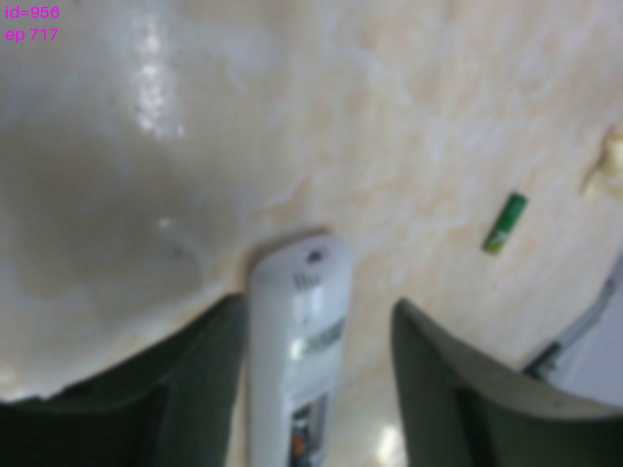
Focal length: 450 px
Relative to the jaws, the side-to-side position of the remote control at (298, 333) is 0.6 cm left.
